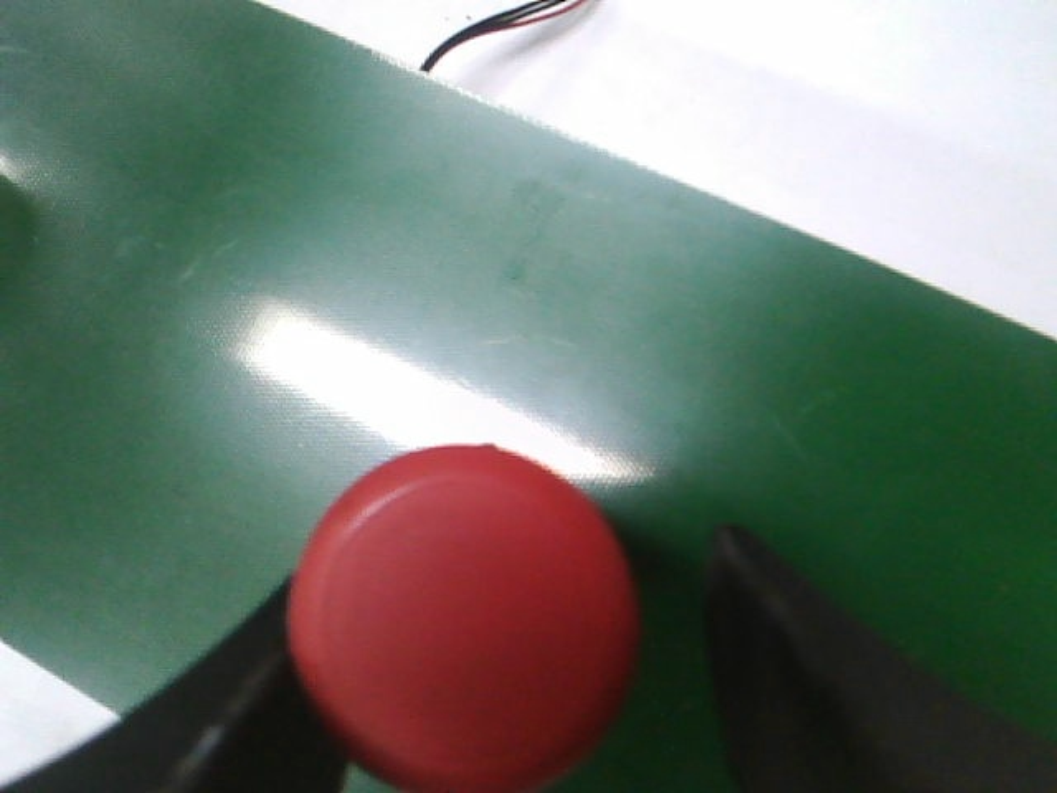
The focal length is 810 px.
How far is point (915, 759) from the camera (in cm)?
6.3
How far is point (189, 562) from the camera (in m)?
0.17
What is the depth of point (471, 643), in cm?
8.3
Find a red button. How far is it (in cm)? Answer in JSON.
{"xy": [464, 615], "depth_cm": 8.4}
